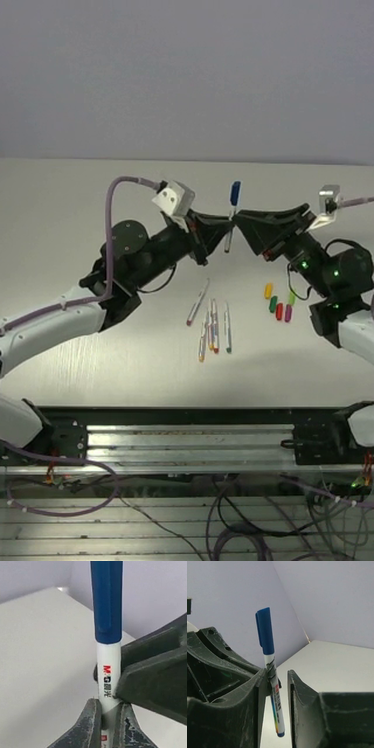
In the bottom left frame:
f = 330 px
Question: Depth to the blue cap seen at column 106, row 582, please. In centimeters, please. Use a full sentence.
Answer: In camera coordinates, the blue cap seen at column 106, row 582 has a depth of 12 cm.

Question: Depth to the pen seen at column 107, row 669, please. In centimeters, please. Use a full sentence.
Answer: In camera coordinates, the pen seen at column 107, row 669 has a depth of 13 cm.

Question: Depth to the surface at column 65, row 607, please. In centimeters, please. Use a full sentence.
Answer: In camera coordinates, the surface at column 65, row 607 has a depth of 79 cm.

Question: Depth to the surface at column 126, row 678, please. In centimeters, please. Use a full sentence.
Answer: In camera coordinates, the surface at column 126, row 678 has a depth of 13 cm.

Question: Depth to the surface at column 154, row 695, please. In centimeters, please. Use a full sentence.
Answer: In camera coordinates, the surface at column 154, row 695 has a depth of 14 cm.

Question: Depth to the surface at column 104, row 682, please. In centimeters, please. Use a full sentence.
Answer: In camera coordinates, the surface at column 104, row 682 has a depth of 13 cm.

